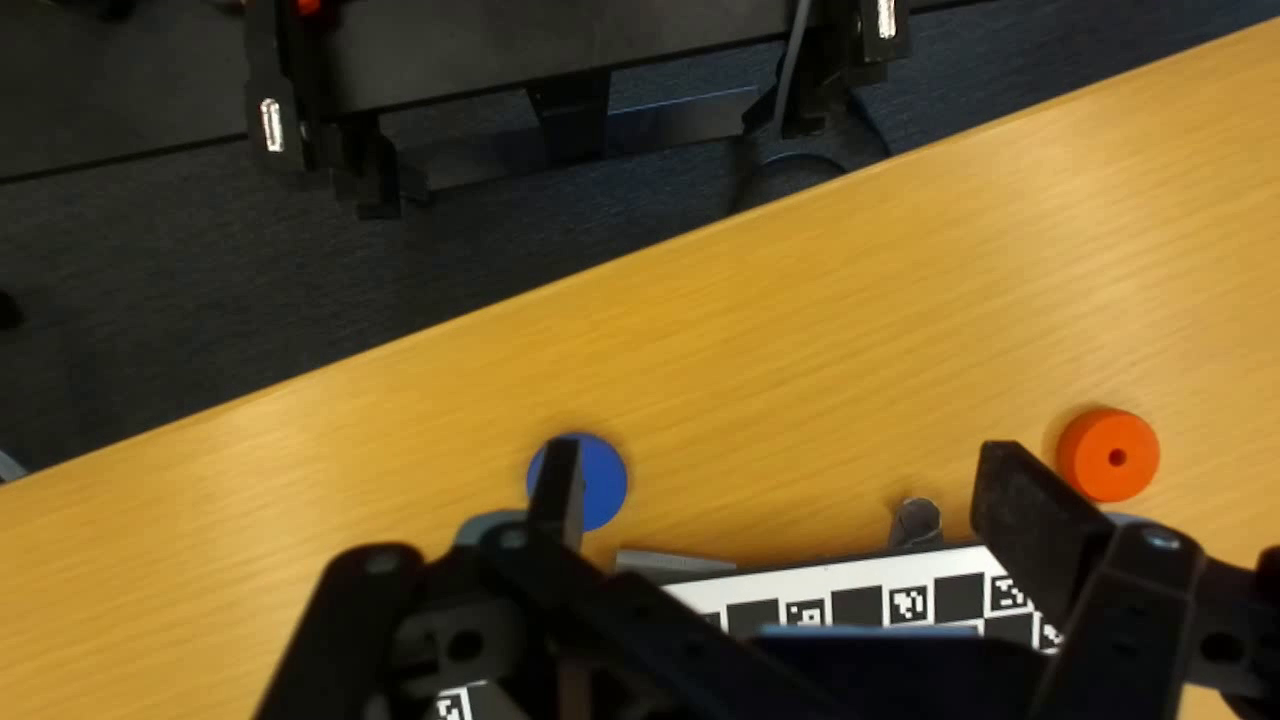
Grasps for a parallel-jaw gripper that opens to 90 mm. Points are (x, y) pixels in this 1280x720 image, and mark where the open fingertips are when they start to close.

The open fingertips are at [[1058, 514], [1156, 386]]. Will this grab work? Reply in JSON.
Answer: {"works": true}

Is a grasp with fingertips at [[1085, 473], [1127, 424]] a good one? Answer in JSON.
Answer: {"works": false, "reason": "too_narrow"}

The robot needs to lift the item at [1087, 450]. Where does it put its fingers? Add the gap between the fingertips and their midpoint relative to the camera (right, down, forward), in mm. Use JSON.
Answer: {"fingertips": [[1077, 512], [1136, 386]], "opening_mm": 55, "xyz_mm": [186, 34, 294]}

